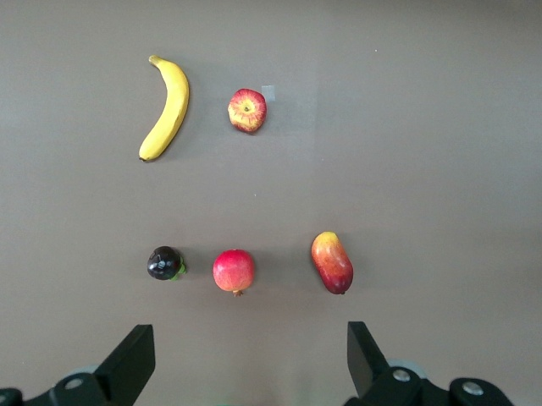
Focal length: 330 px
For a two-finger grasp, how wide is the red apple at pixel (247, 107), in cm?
6.6
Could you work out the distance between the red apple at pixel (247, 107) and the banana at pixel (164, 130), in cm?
15.8
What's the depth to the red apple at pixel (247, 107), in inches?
22.2
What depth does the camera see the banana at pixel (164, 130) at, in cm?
59.1
